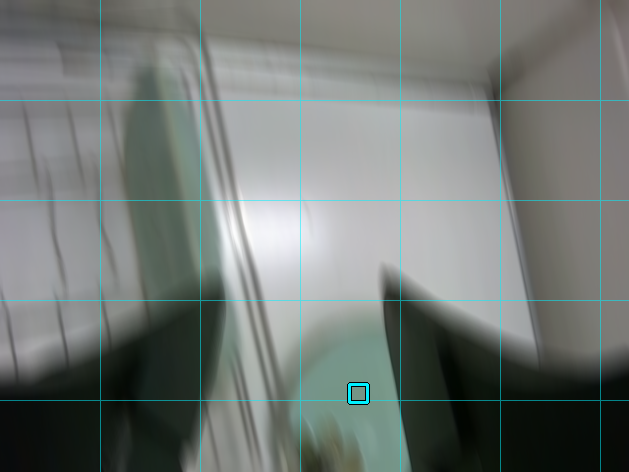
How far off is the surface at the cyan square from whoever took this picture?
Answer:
392 mm
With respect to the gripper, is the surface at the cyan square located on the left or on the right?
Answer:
right
